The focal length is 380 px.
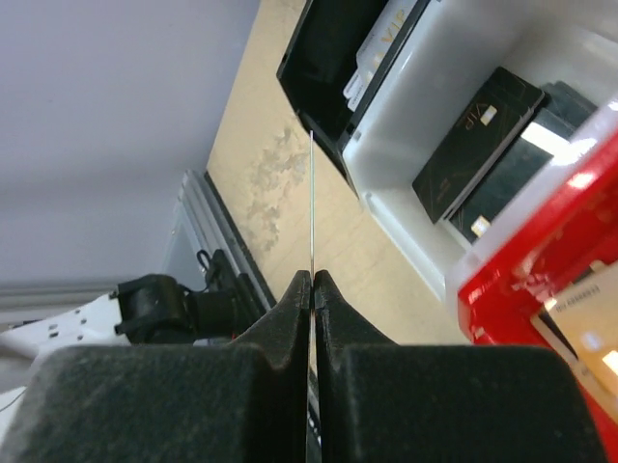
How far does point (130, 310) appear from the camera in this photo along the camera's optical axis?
432 mm

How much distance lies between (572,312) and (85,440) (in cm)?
23.9

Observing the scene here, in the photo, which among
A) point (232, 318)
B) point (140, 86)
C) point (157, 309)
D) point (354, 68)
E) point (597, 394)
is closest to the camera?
point (597, 394)

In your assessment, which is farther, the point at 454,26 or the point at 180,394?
the point at 454,26

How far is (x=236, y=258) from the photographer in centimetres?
55.1

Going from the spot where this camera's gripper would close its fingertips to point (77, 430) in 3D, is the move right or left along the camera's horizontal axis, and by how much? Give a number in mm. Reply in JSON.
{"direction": "left", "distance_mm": 18}

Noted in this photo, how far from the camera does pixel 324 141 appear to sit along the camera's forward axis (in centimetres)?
33.3

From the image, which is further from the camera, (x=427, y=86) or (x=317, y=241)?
(x=317, y=241)

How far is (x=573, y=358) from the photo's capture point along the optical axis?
20.9 cm

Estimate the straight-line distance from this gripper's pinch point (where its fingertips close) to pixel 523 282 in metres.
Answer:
0.112

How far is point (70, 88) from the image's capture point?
0.517 m

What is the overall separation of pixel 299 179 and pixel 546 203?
302 millimetres

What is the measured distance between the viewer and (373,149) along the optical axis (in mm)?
256

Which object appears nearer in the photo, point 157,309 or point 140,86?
point 157,309

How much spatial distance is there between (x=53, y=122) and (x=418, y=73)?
539mm

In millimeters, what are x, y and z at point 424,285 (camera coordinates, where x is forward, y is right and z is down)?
(299, 86, 38)

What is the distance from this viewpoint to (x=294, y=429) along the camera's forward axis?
2.46 inches

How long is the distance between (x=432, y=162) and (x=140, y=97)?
1.570 feet

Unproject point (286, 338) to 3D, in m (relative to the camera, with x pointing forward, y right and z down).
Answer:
(0.081, -0.006, 0.022)

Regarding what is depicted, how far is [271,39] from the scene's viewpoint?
0.489 m

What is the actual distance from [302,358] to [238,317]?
0.454 meters

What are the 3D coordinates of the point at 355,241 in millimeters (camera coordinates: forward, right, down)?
(360, 38, 5)

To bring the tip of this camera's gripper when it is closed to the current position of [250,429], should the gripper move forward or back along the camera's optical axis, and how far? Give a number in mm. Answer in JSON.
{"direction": "back", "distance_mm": 115}

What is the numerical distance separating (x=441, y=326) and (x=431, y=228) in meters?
0.078

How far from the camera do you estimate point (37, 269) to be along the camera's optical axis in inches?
26.64

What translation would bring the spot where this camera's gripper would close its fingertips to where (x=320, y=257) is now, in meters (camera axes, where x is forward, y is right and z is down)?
(0.252, 0.006, 0.006)

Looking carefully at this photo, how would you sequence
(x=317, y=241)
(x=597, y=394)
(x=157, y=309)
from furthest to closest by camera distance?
(x=157, y=309) > (x=317, y=241) > (x=597, y=394)
